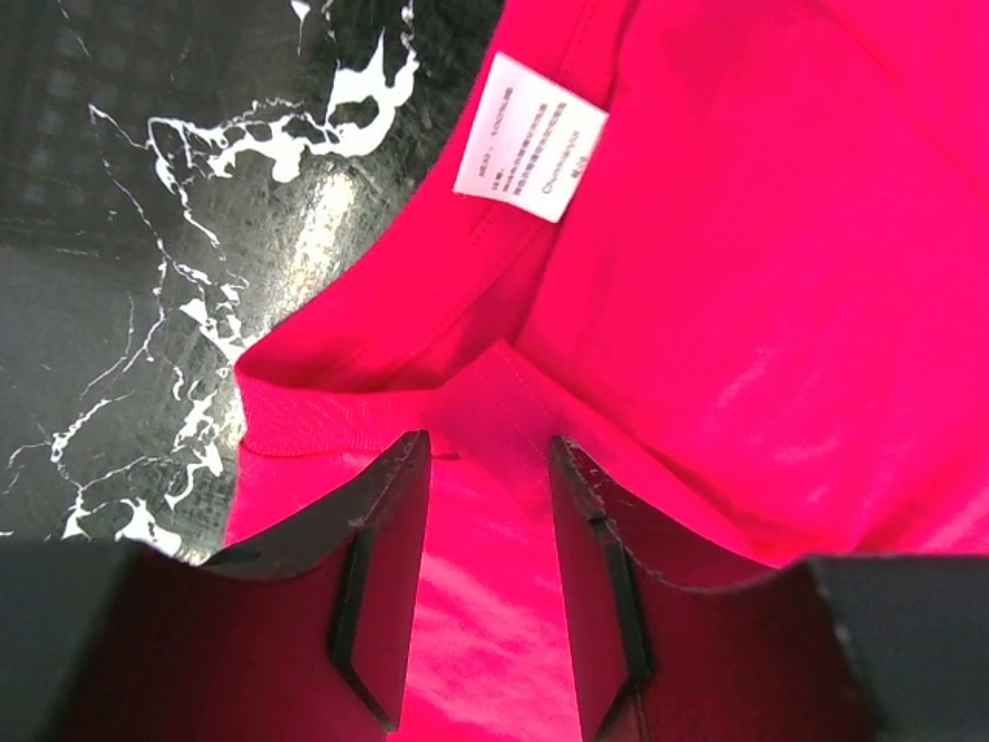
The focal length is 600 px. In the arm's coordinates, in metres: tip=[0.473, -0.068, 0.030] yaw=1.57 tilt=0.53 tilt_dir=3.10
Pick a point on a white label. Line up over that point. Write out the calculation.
White label: at (533, 135)
Going straight down, the gripper lands at: (488, 438)
Offset right in the image: about 0.009 m
Offset up in the image: about 0.074 m
Image right, in the arm's axes = (cos(yaw), sin(yaw)) = (cos(1.57), sin(1.57)) = (0.001, 1.000)
Image up, in the arm's axes = (-sin(yaw), cos(yaw)) = (-1.000, 0.001)
Move = offset right * image right + offset up * image up = 0.009 * (0.001, 1.000) + 0.074 * (-1.000, 0.001) = (-0.074, 0.009) m
New position = tip + move = (0.473, -0.068) + (-0.074, 0.009) = (0.399, -0.059) m
Length of the move = sqrt((-0.074)^2 + 0.009^2) = 0.075 m
Lined up to begin with (within 0.02 m)? 0.075 >= 0.02, so no
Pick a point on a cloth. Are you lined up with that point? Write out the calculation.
Cloth: at (747, 317)
Going straight down, the gripper lands at: (488, 438)
Offset right in the image: about 0.063 m
Offset up in the image: about 0.033 m
Image right, in the arm's axes = (cos(yaw), sin(yaw)) = (cos(1.57), sin(1.57)) = (0.001, 1.000)
Image up, in the arm's axes = (-sin(yaw), cos(yaw)) = (-1.000, 0.001)
Move = offset right * image right + offset up * image up = 0.063 * (0.001, 1.000) + 0.033 * (-1.000, 0.001) = (-0.033, 0.063) m
New position = tip + move = (0.473, -0.068) + (-0.033, 0.063) = (0.440, -0.005) m
Length of the move = sqrt((-0.033)^2 + 0.063^2) = 0.071 m
Lined up (within 0.02 m)? 0.071 >= 0.02, so no
